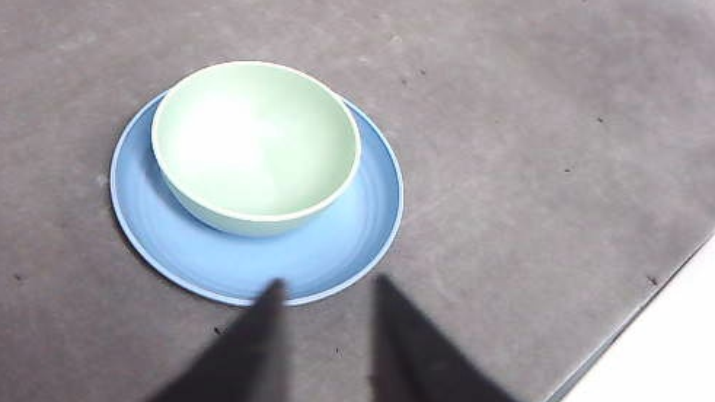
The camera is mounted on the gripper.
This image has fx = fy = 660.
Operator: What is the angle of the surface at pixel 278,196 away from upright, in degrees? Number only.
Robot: 78
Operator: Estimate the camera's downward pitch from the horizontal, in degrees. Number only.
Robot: 52
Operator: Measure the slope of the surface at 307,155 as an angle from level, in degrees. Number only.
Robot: 36
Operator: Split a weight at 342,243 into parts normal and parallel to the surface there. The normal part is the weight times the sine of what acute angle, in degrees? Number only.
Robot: 82
